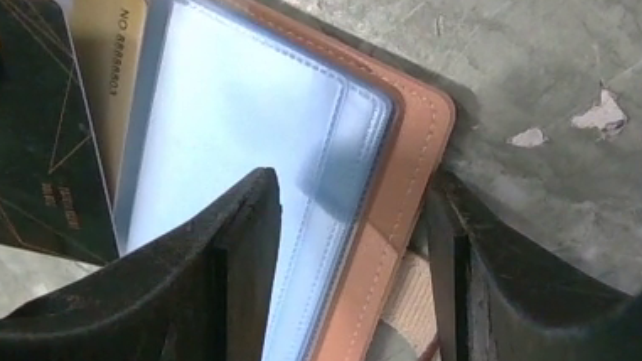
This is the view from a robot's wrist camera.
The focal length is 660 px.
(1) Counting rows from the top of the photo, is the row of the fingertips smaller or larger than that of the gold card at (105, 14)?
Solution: larger
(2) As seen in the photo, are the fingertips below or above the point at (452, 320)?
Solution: above
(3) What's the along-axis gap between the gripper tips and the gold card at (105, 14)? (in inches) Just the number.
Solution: 2
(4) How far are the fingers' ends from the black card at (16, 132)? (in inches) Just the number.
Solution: 4
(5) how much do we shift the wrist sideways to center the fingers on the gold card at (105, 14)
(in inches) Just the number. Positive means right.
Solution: -3
